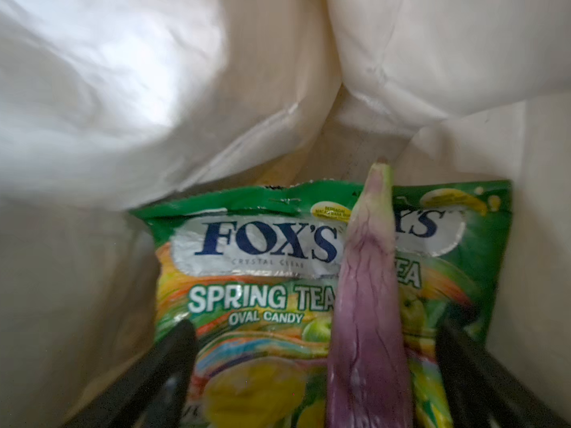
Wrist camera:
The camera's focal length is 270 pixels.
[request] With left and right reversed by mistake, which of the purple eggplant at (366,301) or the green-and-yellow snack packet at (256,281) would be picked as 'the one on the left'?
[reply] the purple eggplant
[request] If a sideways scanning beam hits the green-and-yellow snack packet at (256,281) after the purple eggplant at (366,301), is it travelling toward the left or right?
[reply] left
